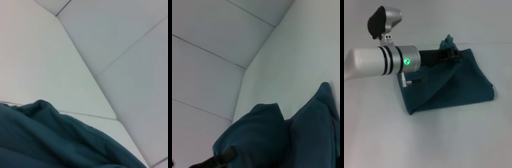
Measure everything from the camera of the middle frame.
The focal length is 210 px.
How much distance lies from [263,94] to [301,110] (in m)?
0.342

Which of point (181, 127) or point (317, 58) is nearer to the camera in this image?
point (317, 58)

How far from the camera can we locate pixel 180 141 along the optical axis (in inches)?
38.55

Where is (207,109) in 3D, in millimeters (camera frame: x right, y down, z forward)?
(-252, 134, 1115)

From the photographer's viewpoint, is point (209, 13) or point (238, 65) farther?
point (238, 65)

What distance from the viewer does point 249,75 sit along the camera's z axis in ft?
3.915

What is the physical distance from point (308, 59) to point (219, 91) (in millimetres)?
719

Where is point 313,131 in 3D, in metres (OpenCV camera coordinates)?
(0.110, 0.092, 0.404)

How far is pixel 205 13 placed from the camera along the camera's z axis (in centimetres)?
108.4

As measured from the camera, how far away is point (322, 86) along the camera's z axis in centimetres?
45.7

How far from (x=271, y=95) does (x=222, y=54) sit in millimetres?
649

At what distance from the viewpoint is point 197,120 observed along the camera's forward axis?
106.3 cm

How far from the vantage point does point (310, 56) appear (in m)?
0.575

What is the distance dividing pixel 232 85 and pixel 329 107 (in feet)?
2.969

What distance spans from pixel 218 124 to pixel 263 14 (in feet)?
1.954

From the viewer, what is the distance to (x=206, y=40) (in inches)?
47.91

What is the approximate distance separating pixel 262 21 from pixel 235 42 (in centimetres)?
21.3

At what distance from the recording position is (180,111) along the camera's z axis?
1047 millimetres

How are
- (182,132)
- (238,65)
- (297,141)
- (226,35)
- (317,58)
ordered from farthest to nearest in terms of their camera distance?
1. (238,65)
2. (226,35)
3. (182,132)
4. (317,58)
5. (297,141)

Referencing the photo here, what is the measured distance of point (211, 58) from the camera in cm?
128.0

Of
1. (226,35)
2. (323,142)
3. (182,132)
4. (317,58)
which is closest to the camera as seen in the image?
(323,142)

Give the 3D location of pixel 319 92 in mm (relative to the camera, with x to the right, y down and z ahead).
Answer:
(137, 19, 455)

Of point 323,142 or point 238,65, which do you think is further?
point 238,65
